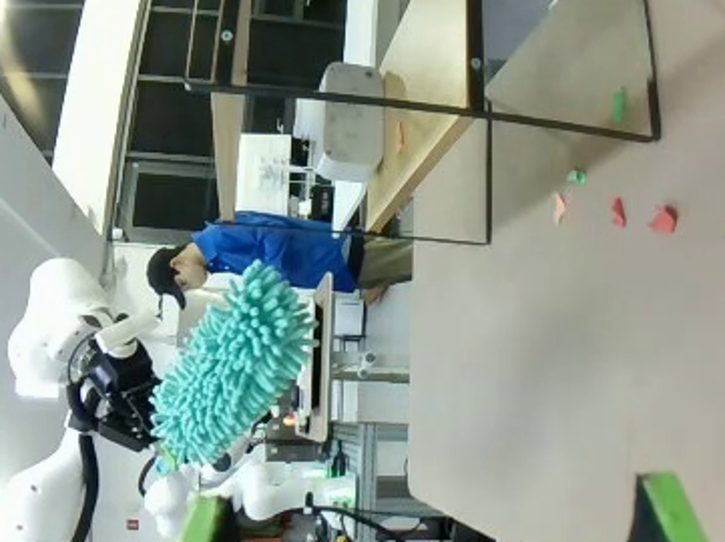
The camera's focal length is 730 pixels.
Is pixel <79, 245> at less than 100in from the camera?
no
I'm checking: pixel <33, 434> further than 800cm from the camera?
no
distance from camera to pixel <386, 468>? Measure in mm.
2589mm
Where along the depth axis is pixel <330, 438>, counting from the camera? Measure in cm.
265.7cm
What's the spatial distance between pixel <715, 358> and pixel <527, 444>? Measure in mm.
340mm
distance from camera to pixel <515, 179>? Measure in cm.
83.6cm
